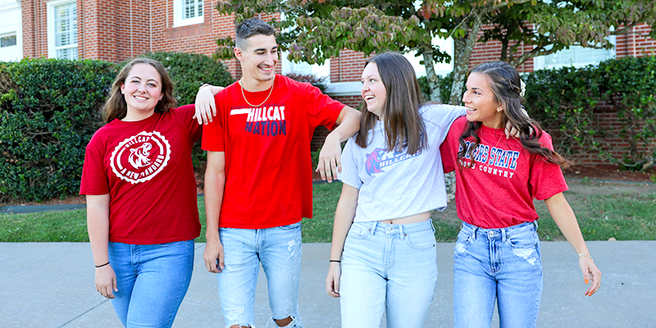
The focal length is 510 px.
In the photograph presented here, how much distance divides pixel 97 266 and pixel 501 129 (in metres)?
2.09

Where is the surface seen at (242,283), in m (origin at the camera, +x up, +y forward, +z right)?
(-0.62, 2.64, -0.45)

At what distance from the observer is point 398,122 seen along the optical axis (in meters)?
2.44

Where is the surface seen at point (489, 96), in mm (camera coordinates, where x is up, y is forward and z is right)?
(319, 2393, 760)

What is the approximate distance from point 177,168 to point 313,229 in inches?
166

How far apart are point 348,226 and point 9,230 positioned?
6.47m

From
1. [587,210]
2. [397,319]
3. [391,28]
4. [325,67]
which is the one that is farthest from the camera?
[325,67]

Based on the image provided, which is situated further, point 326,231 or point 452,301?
point 326,231

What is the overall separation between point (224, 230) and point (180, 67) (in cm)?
889

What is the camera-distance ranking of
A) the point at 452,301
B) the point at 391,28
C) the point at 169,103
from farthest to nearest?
1. the point at 391,28
2. the point at 452,301
3. the point at 169,103

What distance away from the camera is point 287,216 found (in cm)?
269

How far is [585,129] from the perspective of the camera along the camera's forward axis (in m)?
9.33

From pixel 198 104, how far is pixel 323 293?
8.01 ft

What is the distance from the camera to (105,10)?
50.9 ft

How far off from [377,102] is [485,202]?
27.2 inches

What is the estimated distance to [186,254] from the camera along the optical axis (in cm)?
271

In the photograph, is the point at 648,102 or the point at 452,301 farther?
the point at 648,102

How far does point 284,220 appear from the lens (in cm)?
268

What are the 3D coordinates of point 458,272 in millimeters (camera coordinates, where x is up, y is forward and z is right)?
(-517, 2416, 623)

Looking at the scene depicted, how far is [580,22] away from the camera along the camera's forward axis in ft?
20.2

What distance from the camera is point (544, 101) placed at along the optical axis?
9.41 m

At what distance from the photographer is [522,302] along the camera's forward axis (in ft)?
7.52

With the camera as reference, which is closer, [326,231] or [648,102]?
[326,231]
